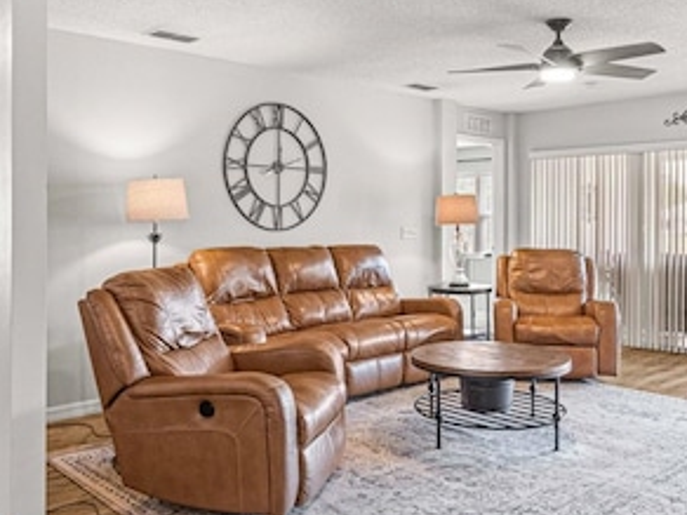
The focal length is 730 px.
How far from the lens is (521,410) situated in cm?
462

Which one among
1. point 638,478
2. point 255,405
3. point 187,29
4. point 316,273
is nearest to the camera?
point 255,405

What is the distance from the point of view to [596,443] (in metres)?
4.06

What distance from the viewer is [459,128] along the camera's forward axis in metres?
7.64

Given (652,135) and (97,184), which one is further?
(652,135)

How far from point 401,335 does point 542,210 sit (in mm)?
3319

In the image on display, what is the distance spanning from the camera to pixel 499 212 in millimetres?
8180

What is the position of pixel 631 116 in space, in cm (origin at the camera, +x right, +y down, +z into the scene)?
(281, -138, 701)

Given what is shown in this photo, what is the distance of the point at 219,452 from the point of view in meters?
3.05

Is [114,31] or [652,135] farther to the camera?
[652,135]

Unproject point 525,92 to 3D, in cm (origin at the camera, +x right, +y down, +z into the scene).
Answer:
(173, -157, 682)

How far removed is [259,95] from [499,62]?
1.91m

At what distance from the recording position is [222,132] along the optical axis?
5.62 m

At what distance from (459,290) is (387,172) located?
4.29 feet

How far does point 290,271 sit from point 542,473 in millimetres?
2525

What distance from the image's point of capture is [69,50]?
4.78m

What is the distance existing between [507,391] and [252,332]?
5.52 ft

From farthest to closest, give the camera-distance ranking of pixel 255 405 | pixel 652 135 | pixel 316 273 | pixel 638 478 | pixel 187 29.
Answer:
pixel 652 135
pixel 316 273
pixel 187 29
pixel 638 478
pixel 255 405

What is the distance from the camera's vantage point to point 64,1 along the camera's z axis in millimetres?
4020

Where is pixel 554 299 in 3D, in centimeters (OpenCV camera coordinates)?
(169, 33, 586)

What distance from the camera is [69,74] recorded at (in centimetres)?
479

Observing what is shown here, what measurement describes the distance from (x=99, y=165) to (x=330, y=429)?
2642 mm

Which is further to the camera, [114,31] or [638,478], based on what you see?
[114,31]
